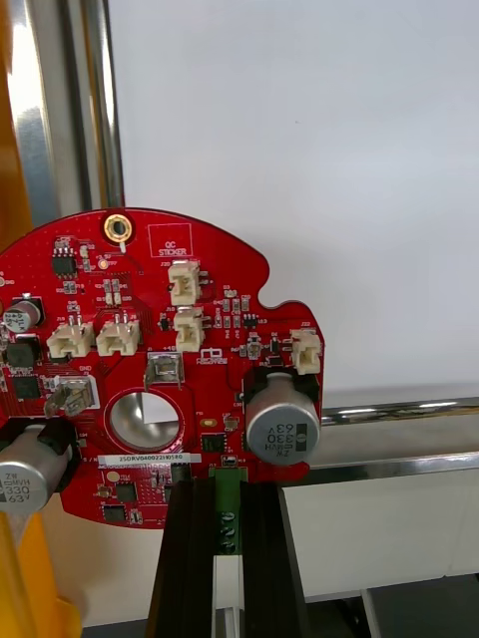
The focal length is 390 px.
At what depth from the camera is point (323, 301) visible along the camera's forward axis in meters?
0.187

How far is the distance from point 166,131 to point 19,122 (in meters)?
0.053

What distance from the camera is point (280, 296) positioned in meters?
0.183

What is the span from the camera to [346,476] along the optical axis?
18.6 cm

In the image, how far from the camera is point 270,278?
7.09 inches

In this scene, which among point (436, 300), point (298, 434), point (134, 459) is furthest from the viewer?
point (436, 300)

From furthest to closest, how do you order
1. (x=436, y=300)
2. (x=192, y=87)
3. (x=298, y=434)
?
(x=436, y=300), (x=192, y=87), (x=298, y=434)

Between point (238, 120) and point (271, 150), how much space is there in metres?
0.018

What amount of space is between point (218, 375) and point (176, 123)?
0.106m

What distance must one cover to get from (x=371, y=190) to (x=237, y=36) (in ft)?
0.271

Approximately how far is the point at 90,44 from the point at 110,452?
0.140 meters

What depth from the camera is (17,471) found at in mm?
87

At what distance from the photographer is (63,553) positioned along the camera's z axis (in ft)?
0.735

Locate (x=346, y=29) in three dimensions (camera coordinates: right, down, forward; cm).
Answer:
(4.5, -10.8, 15.0)

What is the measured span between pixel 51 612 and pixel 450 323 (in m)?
0.270

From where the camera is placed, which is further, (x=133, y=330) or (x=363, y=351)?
(x=363, y=351)

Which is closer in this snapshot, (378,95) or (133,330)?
(133,330)

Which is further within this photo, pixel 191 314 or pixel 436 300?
pixel 436 300

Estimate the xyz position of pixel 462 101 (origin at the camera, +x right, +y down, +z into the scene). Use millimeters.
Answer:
(99, -88, 164)

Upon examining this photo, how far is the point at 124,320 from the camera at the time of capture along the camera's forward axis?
0.096 metres

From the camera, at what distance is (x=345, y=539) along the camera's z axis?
0.816ft

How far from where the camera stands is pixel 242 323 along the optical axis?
97mm

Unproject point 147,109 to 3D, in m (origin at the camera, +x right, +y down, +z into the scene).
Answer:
(-0.032, -0.078, 0.151)
